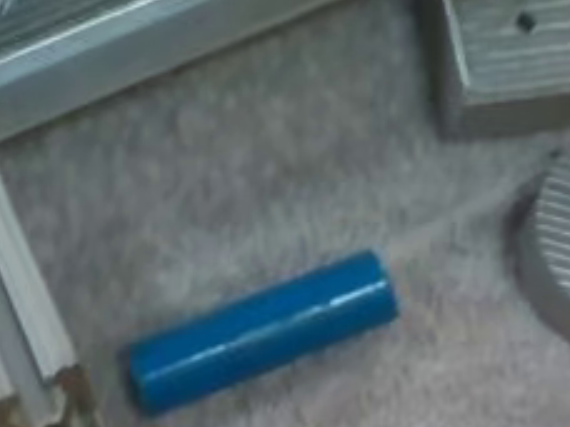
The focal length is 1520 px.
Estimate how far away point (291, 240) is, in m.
0.383
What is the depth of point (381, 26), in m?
0.410
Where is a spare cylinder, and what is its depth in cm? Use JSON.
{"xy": [261, 328], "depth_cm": 36.0}
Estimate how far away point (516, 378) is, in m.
0.370
